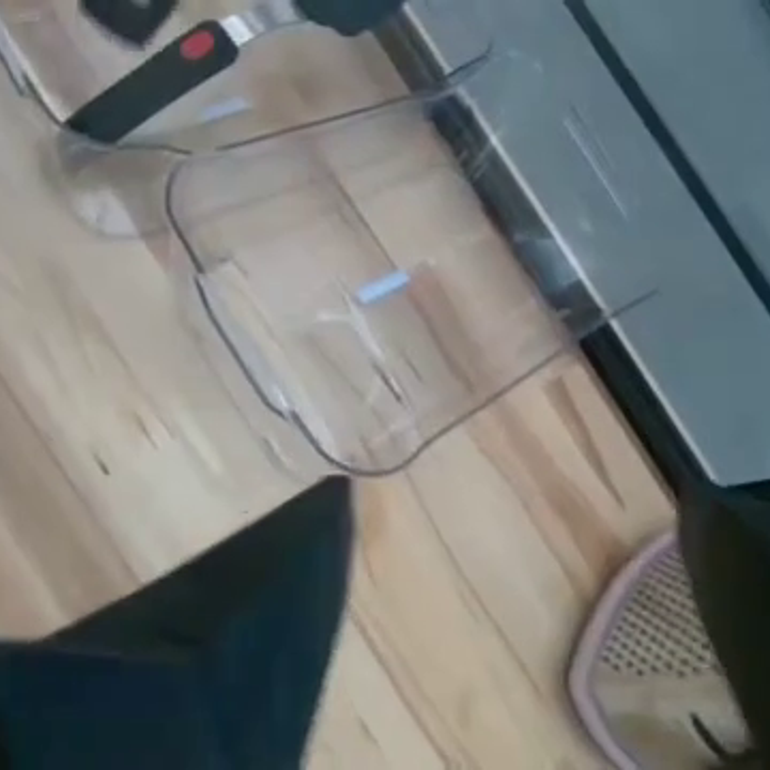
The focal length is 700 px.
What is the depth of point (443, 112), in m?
0.506
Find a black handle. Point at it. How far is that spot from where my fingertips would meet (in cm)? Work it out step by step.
Where the fingertips would meet: pixel (522, 506), depth ≈ 10.9 cm
Black handle: pixel (199, 54), depth ≈ 37.8 cm
Forward = object depth - fingertip depth = 37.8 - 10.9 = 26.9 cm
Right of the fingertips ≈ -14.9 cm
Down from the fingertips ≈ -20.0 cm
Distance = sqrt(forward^2 + right^2 + down^2) = sqrt(26.9^2 + (-14.9)^2 + (-20.0)^2) = 36.7 cm
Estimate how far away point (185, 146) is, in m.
0.421
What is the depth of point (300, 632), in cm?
8.1
